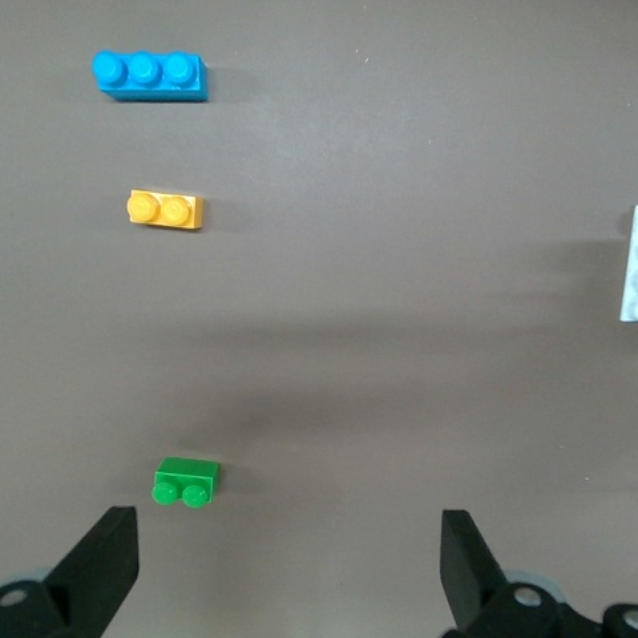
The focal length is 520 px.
In a top-to-bottom list of what's in the photo, would the blue brick at (x=141, y=76) be placed after the yellow block at (x=156, y=209)?
no
Reading the image line by line, starting at the top like a page of text, which of the blue brick at (x=141, y=76) or the yellow block at (x=156, y=209) comes earlier?
the blue brick
